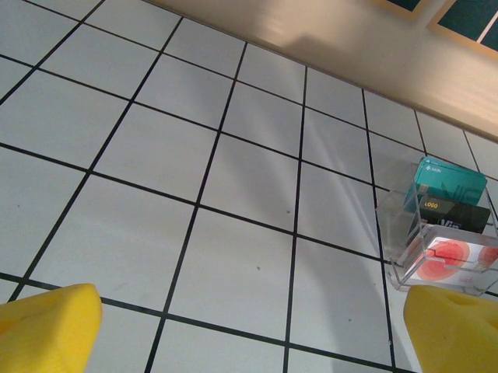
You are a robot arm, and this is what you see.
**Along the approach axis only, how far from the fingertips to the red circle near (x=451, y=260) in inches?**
~6.7 inches

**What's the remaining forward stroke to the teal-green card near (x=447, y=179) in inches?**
~8.9 inches

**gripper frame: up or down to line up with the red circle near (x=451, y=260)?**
down

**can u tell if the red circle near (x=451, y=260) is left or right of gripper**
right

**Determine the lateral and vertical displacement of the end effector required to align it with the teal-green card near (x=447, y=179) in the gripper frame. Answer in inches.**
8.2 inches to the right, then 2.4 inches down

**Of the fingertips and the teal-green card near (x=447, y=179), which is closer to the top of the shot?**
the teal-green card near (x=447, y=179)

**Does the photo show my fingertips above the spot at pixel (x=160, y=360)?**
yes

